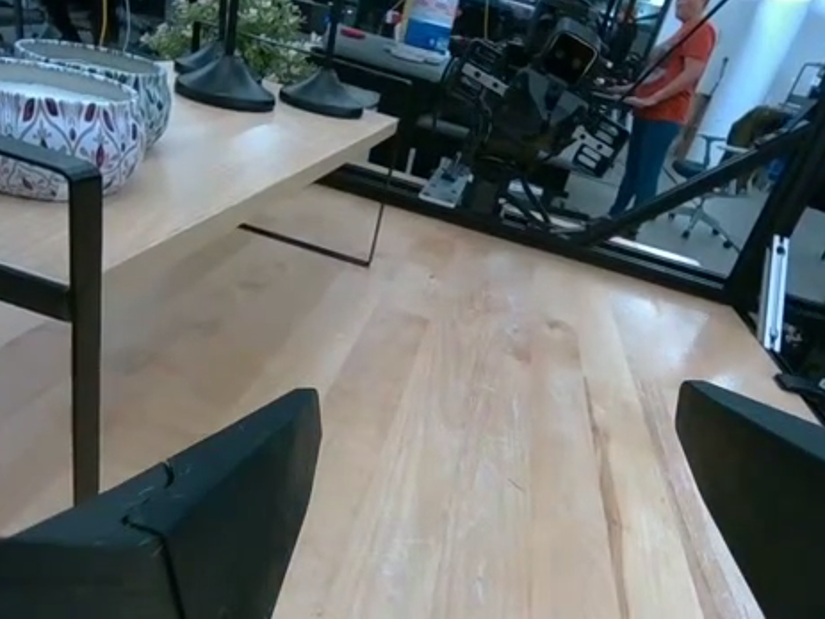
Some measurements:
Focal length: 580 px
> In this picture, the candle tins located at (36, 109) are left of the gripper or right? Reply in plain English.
Left, judging by the image.
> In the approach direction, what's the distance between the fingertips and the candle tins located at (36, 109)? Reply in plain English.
Approx. 9 cm.
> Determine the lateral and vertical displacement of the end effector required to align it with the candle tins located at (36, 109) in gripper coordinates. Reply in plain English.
Move 14 cm left and 5 cm up.
